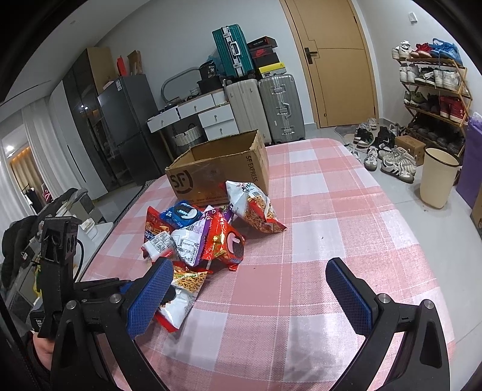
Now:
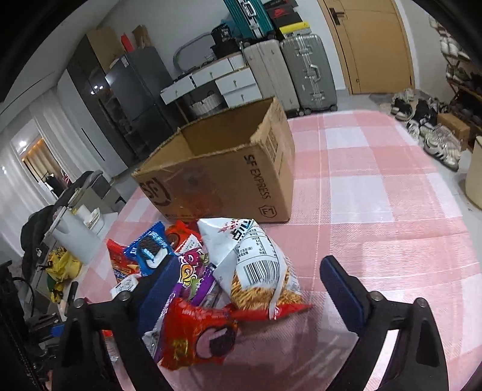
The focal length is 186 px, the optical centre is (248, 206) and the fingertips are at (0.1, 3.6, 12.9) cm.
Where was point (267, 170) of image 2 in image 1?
[256, 164]
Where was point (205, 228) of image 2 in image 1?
[229, 184]
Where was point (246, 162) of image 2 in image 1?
[246, 159]
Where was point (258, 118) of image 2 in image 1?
[249, 140]
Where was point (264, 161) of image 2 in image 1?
[255, 159]
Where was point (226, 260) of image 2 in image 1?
[239, 200]
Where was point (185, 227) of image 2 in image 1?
[198, 208]
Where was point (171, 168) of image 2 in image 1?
[201, 164]
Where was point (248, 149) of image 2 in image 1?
[248, 152]
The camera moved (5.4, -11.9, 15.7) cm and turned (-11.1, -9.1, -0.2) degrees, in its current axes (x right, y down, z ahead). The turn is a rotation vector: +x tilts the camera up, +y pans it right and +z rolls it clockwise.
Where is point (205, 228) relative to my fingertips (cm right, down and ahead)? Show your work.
Same point in image 1: (229, 184)
Lens distortion: small
Corrected for the turn = (229, 184) rotated by (11.1, 9.1, 0.2) degrees = (259, 146)
Parallax in y = 146 − 228 = -82 px
Pixels from centre = 146 − 206 = -60 px
Depth = (focal length × move down − pixels from centre × move ahead) / parallax = (186 × (-11.9) − (-60) × 15.7) / (-82) = (-2213.4 − (-942)) / (-82) = -1271.4 / (-82) = 15.5 cm
Right of the camera = (x − centre x) × depth / focal length = (205 − 248) × 15.5 / 186 = -3.6 cm
Down from the camera = (y − centre y) × depth / focal length = (228 − 206) × 15.5 / 186 = 1.8 cm
Offset = (right, down, depth) − fingertips = (-3.6, 1.8, 15.5) − (0.1, 3.6, 12.9) = (-3.7, -1.8, 2.6) cm
Between the fingers? no
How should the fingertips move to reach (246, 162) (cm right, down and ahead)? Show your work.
Same point in image 1: (246, 159)
Lens distortion: small
Corrected for the turn = (246, 159) rotated by (11.1, 9.1, 0.2) degrees = (277, 117)
Parallax in y = 117 − 162 = -45 px
Pixels from centre = 117 − 206 = -89 px
Depth = (focal length × move down − pixels from centre × move ahead) / parallax = (186 × (-11.9) − (-89) × 15.7) / (-45) = (-2213.4 − (-1397.3)) / (-45) = -816.1 / (-45) = 18.1 cm
Right of the camera = (x − centre x) × depth / focal length = (246 − 248) × 18.1 / 186 = -0.2 cm
Down from the camera = (y − centre y) × depth / focal length = (162 − 206) × 18.1 / 186 = -4.3 cm
Offset = (right, down, depth) − fingertips = (-0.2, -4.3, 18.1) − (0.1, 3.6, 12.9) = (-0.3, -7.9, 5.2) cm
Between the fingers? no
